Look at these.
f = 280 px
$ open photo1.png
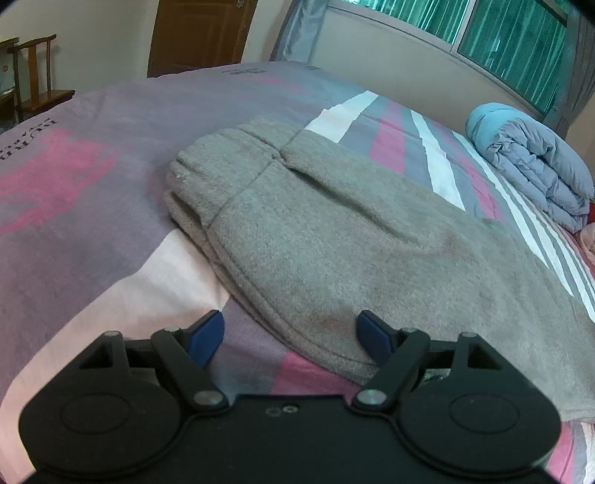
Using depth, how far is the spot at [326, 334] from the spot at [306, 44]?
Roughly 1.655 m.
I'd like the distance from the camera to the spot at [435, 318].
It's 0.150 m away.
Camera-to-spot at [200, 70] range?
Close to 0.500 m.
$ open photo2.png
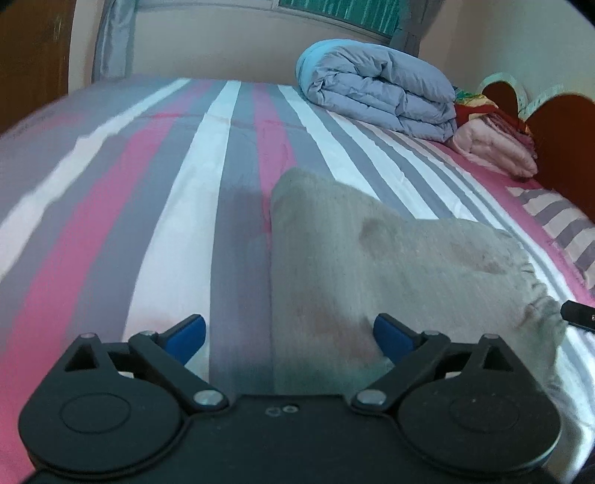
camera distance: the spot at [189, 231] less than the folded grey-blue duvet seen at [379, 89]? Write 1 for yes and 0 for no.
1
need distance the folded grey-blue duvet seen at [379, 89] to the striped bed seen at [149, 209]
Estimated: 0.777 m.
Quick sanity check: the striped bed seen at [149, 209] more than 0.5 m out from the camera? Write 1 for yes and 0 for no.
0
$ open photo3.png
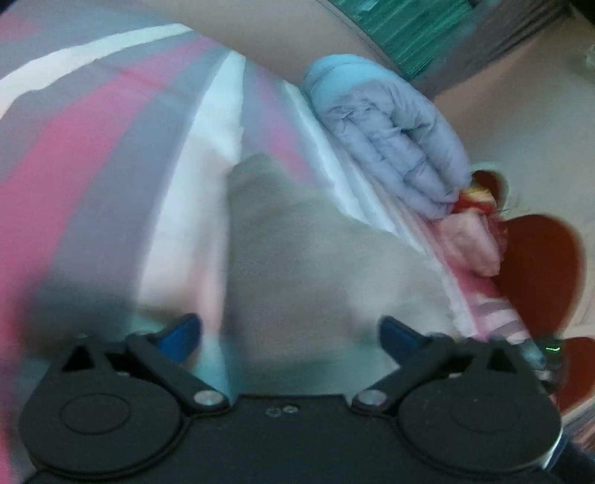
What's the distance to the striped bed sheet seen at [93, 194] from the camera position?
It's about 0.116 m away.
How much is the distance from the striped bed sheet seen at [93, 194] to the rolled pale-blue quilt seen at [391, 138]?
Approximately 0.661 m.
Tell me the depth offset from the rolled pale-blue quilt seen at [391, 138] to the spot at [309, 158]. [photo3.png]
I'd say -0.248 m.
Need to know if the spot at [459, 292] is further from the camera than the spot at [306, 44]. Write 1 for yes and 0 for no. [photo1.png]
0
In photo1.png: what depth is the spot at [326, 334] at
Its depth is about 0.131 m.
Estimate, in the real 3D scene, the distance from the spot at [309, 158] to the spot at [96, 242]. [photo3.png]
Just about 0.317 m.
